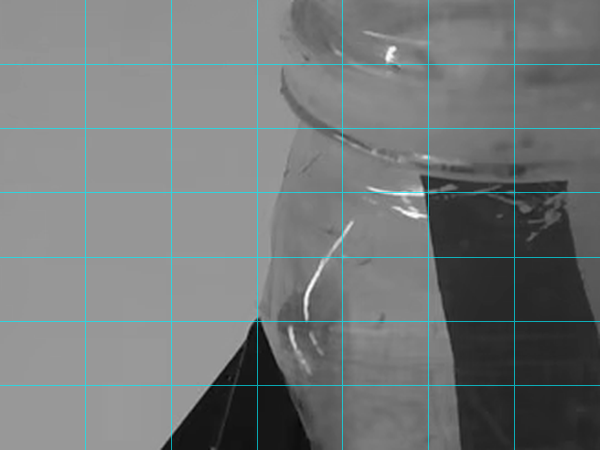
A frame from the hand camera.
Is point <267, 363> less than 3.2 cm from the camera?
No.
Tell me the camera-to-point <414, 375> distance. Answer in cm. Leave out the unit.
6
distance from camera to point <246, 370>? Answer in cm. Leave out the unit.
7
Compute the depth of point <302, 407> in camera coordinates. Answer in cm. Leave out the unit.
7
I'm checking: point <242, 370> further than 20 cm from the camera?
No.
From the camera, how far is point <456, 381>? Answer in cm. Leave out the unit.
6
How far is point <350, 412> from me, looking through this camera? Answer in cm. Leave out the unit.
6
